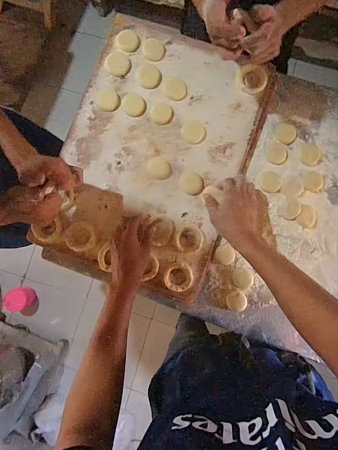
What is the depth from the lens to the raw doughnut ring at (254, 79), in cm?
60.0
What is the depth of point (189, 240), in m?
0.576
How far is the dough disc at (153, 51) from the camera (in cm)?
62.5
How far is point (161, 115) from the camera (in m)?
0.610
